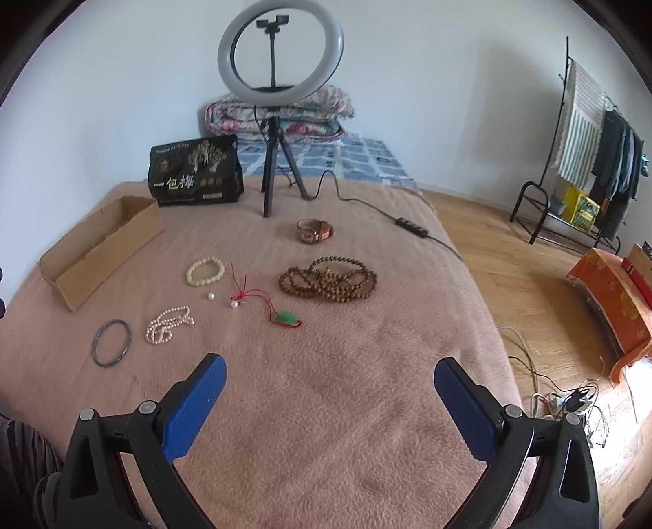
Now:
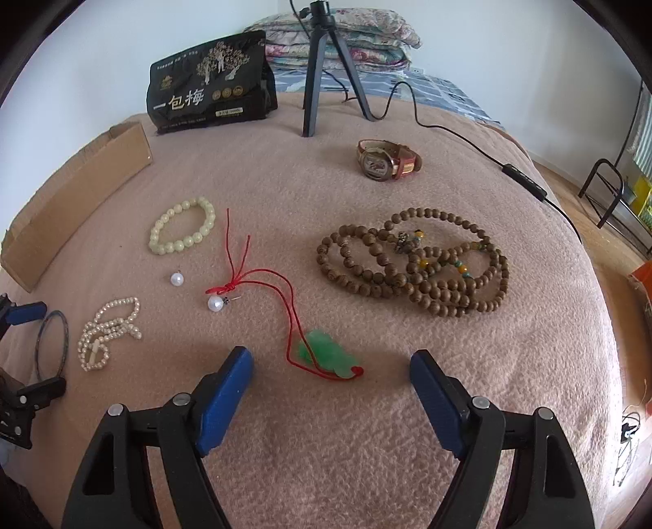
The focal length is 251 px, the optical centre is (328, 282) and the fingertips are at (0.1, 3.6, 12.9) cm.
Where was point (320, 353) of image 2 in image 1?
[283, 318]
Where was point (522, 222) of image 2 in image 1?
[397, 254]
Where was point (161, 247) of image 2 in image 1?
[196, 282]
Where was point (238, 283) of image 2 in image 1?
[244, 295]
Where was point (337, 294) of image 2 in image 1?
[289, 297]
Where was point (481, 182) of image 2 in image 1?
[373, 235]
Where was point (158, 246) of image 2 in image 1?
[194, 282]
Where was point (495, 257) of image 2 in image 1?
[368, 275]
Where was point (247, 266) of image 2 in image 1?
[247, 288]
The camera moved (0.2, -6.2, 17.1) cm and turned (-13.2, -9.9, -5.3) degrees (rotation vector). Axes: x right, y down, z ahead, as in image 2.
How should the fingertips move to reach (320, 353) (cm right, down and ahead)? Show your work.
Same point in image 1: (283, 318)
Lens distortion: small
Without the rotation = (283, 318) rotated by (13.2, 9.9, 5.3) degrees = (327, 257)
Parallax in y = 257 - 353 = -96 px
Pixels from centre = 257 - 282 = -25 px
Depth = (focal length · move down - pixels from centre · move ahead) / parallax = (251 · (-6.2) - (-25) · 17.1) / (-96) = (-1556.2 - (-427.5)) / (-96) = -1128.7 / (-96) = 11.8 cm
Right of the camera ≈ -0.4 cm
Down from the camera ≈ 3.5 cm
From the fingertips = (right, down, depth) - fingertips = (-0.4, 3.5, 11.8) - (0.1, 3.6, 12.9) = (-0.5, -0.1, -1.1) cm
Between the fingers? yes
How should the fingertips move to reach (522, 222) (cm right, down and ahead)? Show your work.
Same point in image 1: (397, 254)
Lens distortion: too large to triangulate
Estimated depth ≈ 18.2 cm
Right of the camera ≈ 18.7 cm
Down from the camera ≈ -5.8 cm
From the fingertips = (right, down, depth) - fingertips = (18.7, -5.8, 18.2) - (0.1, 3.6, 12.9) = (18.6, -9.4, 5.3) cm
Between the fingers? no
